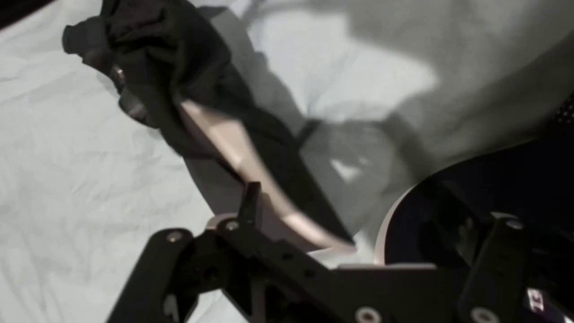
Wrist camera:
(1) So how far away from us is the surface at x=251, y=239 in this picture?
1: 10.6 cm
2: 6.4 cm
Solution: 1
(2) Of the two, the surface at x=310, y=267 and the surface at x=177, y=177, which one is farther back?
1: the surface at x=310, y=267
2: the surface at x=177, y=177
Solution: 2
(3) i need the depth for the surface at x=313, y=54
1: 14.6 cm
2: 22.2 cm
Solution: 2
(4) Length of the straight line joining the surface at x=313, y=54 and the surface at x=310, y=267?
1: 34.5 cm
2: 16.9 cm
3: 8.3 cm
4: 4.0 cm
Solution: 2
